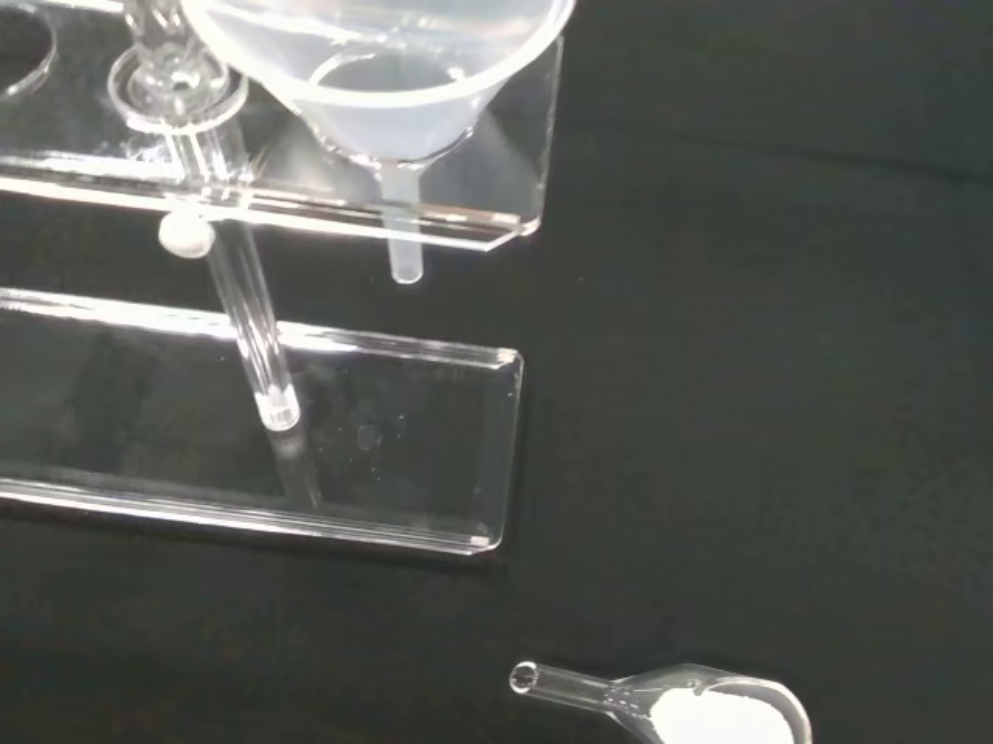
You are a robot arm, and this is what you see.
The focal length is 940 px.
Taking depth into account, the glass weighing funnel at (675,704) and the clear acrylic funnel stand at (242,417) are twenty-one centimetres apart.
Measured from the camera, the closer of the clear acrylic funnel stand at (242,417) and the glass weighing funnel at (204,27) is the glass weighing funnel.
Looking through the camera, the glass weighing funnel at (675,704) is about thirty-four centimetres away.
